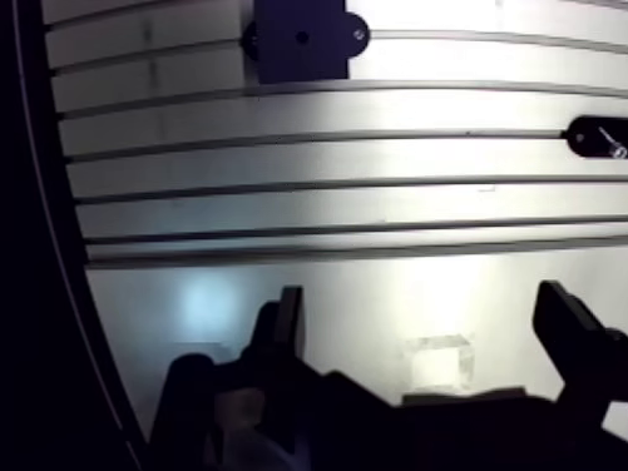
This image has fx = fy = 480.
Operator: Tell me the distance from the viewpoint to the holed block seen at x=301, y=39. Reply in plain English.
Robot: The range from the camera to the holed block seen at x=301, y=39 is 369 millimeters.
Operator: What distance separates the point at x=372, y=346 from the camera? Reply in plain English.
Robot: The point at x=372, y=346 sits 559 millimeters from the camera.
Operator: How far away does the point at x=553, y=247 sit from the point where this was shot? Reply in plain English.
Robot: The distance from the camera to the point at x=553, y=247 comes out to 500 millimeters.
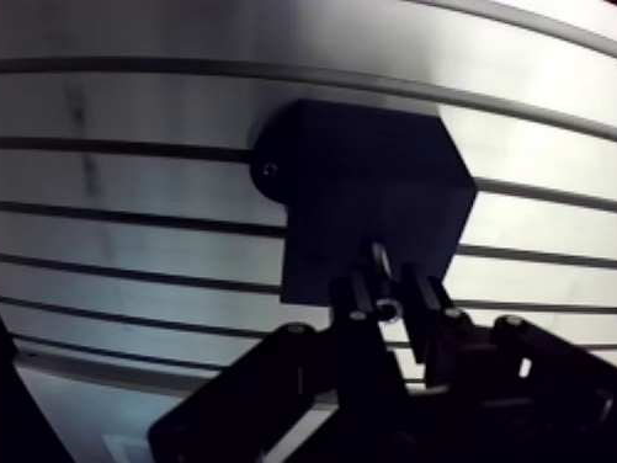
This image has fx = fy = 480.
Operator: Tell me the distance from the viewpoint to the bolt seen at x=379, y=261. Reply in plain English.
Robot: The range from the camera to the bolt seen at x=379, y=261 is 191 millimeters.
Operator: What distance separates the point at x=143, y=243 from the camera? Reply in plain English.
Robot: The point at x=143, y=243 sits 291 millimeters from the camera.
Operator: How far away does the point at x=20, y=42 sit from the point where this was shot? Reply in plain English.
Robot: The distance from the camera to the point at x=20, y=42 comes out to 204 millimeters.
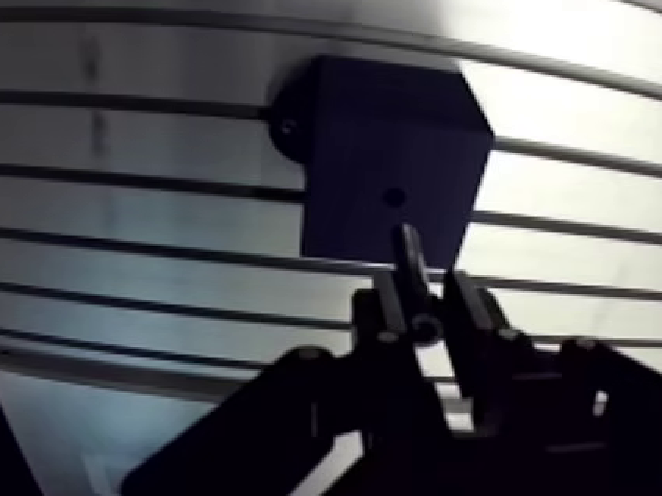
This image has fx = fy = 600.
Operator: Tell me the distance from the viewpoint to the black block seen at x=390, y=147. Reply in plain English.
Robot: The range from the camera to the black block seen at x=390, y=147 is 246 millimeters.
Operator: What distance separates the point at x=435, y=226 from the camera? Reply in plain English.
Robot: The point at x=435, y=226 sits 268 millimeters from the camera.
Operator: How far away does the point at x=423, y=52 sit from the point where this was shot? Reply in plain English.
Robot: The distance from the camera to the point at x=423, y=52 comes out to 290 millimeters.
